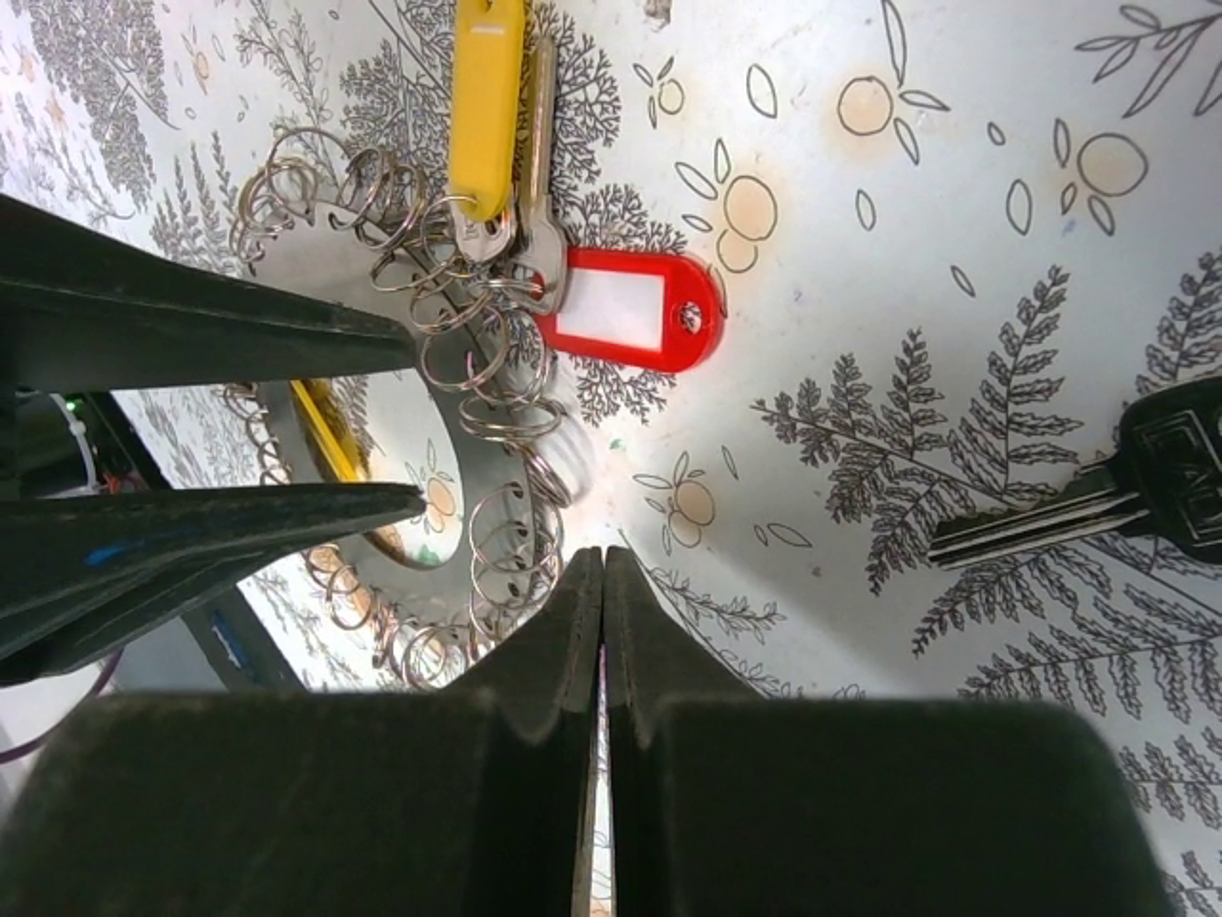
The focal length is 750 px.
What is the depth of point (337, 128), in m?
0.197
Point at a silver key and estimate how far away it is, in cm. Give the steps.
Pixel: (545, 253)
Edge pixels: (539, 39), (539, 312)
Size in the image = 312 - 39 = 273 px
True size ≈ 5.3 cm
Depth = focal length · true size / size in the image = 750 · 5.3 / 273 = 14.6 cm
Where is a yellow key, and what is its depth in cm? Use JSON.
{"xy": [489, 27], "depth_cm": 14.6}
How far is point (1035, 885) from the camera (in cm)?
2.9
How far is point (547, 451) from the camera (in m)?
0.184
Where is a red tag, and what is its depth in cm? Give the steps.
Pixel: (642, 310)
Edge pixels: (621, 362), (643, 253)
Size in the image = √((643 - 621)² + (362 - 253)²) = 111 px
True size ≈ 2.2 cm
Depth = focal length · true size / size in the image = 750 · 2.2 / 111 = 14.9 cm
